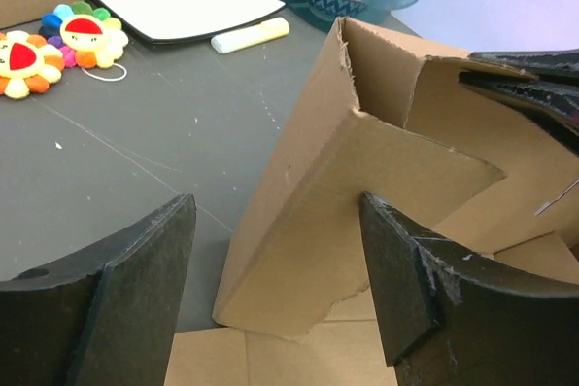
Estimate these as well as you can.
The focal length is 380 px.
Q1. For the orange flower toy seen at (x=14, y=64), what's the left/right correction for the gripper? I need it in inches.
A1. left: 8.0

Q2. fingers to the yellow marker how far
I need it in inches. Just the number.
A2. 14.3

Q3. The orange flower toy seen at (x=14, y=64): still ahead of the fingertips after they advance 10 inches in the direction they face?
A3. No.

